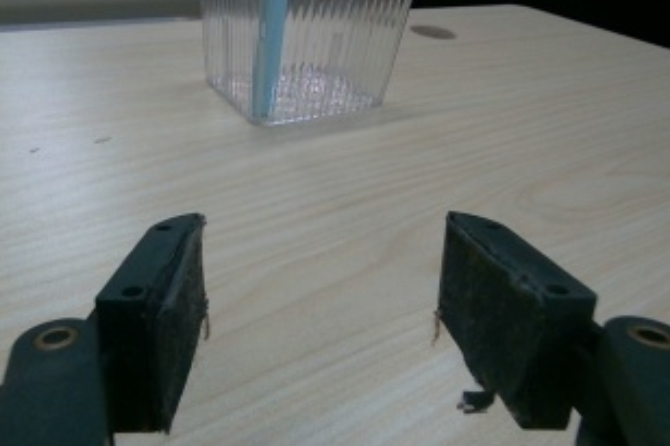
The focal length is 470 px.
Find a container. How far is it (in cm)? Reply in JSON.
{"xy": [305, 27], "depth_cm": 24.8}
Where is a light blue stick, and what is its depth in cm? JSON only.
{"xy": [268, 27], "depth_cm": 24.1}
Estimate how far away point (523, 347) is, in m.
0.072
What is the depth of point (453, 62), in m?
0.428
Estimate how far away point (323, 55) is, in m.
0.265
